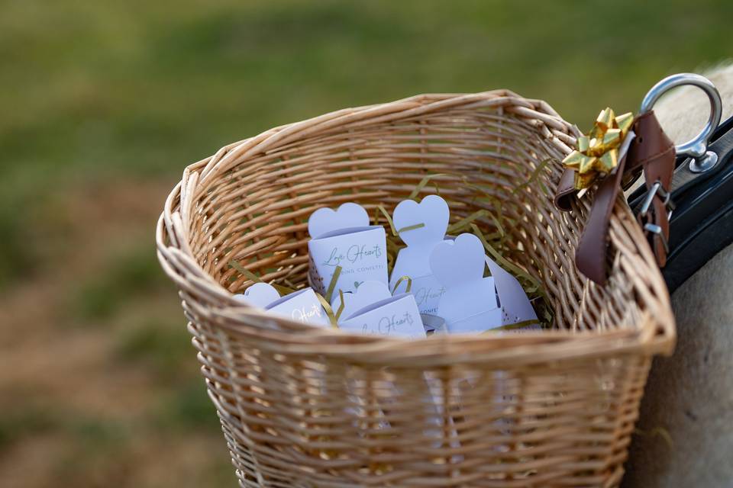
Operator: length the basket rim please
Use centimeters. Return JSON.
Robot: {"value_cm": 32.0}
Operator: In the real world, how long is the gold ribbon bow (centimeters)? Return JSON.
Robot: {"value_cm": 6.5}
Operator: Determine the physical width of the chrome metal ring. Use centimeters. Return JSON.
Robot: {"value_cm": 5.7}
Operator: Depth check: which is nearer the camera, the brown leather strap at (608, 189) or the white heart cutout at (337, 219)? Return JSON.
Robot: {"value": "brown leather strap"}
